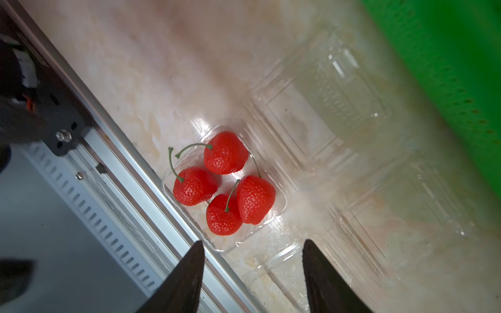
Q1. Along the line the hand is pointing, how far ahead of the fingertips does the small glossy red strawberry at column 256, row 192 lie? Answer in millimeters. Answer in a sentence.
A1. Ignoring sideways offset, the small glossy red strawberry at column 256, row 192 is ahead of the fingertips along the gripper's pointing direction by 65 millimeters.

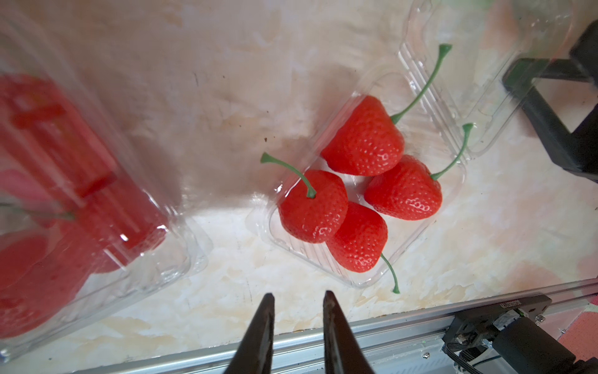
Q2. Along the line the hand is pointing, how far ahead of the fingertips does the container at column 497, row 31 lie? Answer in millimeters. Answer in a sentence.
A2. Ignoring sideways offset, the container at column 497, row 31 is ahead of the fingertips along the gripper's pointing direction by 94 millimeters.

